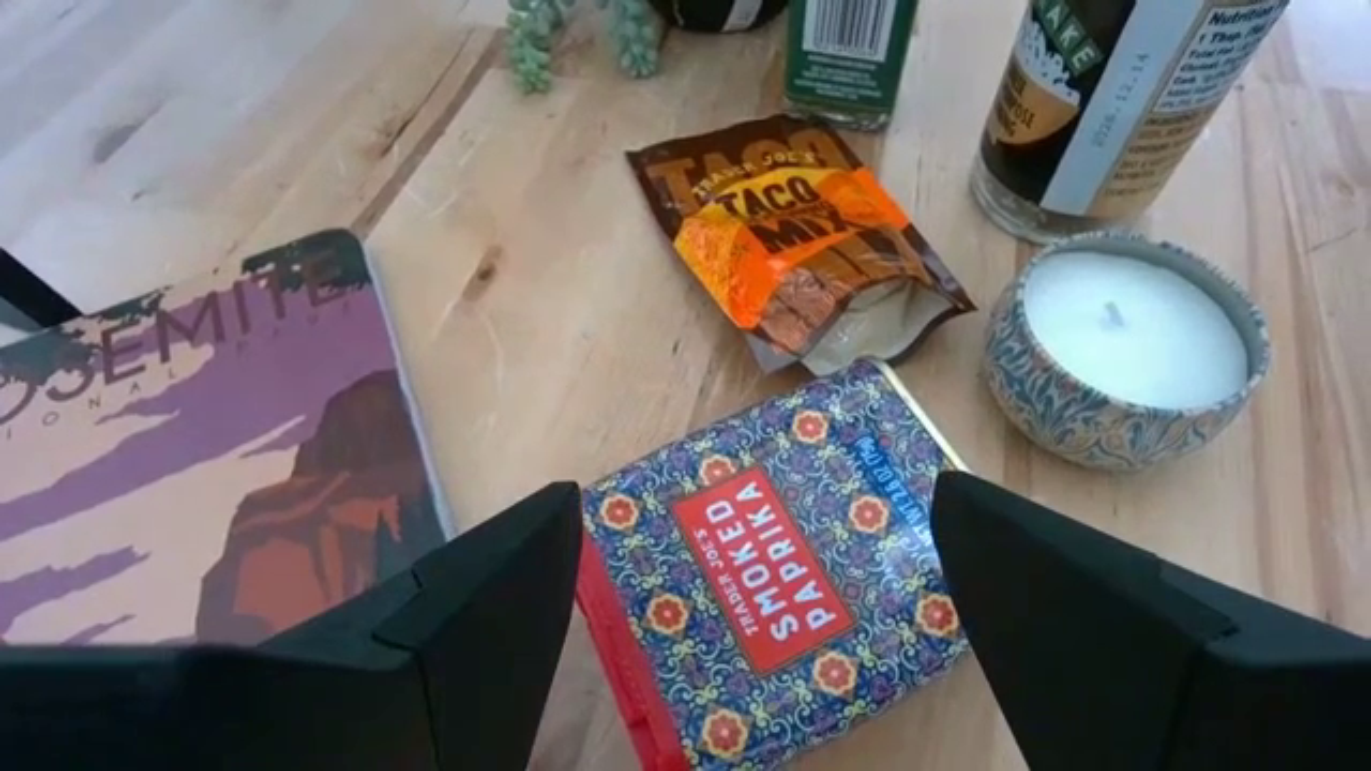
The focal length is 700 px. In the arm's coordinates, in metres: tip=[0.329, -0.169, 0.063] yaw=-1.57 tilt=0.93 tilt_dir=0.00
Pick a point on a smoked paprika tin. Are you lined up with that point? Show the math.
Smoked paprika tin: at (782, 560)
Where the gripper would land, going straight down: (743, 571)
Offset right in the image ≈ 0.008 m
Offset up in the image ≈ 0.003 m
Image right, in the arm's axes = (cos(yaw), sin(yaw)) = (cos(-1.57), sin(-1.57)) = (0.001, -1.000)
Image up, in the arm's axes = (-sin(yaw), cos(yaw)) = (1.000, 0.001)
Move = offset right × image right + offset up × image up = 0.008 × (0.001, -1.000) + 0.003 × (1.000, 0.001) = (0.003, -0.008) m
New position = tip + move = (0.329, -0.169) + (0.003, -0.008) = (0.332, -0.177) m
Length of the move = √(0.003² + (-0.008)²) = 0.009 m
Lined up (within 0.02 m)? 0.009 < 0.02, so yes
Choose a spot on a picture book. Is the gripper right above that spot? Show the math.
Picture book: at (174, 472)
Where the gripper would land, going straight down: (743, 571)
Offset right in the image ≈ -0.153 m
Offset up in the image ≈ 0.042 m
Image right, in the arm's axes = (cos(yaw), sin(yaw)) = (cos(-1.57), sin(-1.57)) = (0.001, -1.000)
Image up, in the arm's axes = (-sin(yaw), cos(yaw)) = (1.000, 0.001)
Move = offset right × image right + offset up × image up = -0.153 × (0.001, -1.000) + 0.042 × (1.000, 0.001) = (0.042, 0.153) m
New position = tip + move = (0.329, -0.169) + (0.042, 0.153) = (0.371, -0.016) m
Length of the move = √(0.042² + 0.153²) = 0.159 m
Lined up (within 0.02 m)? 0.159 ≥ 0.02, so no
